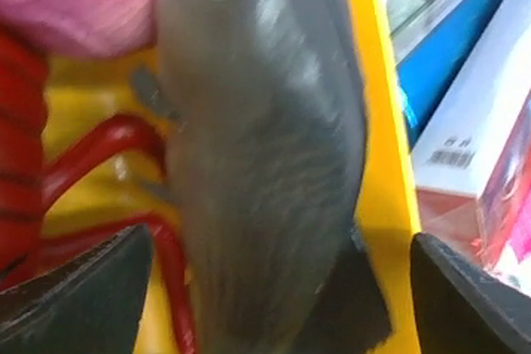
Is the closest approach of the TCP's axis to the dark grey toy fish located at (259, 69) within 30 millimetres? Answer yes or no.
No.
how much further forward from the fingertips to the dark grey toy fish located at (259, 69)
14 millimetres.
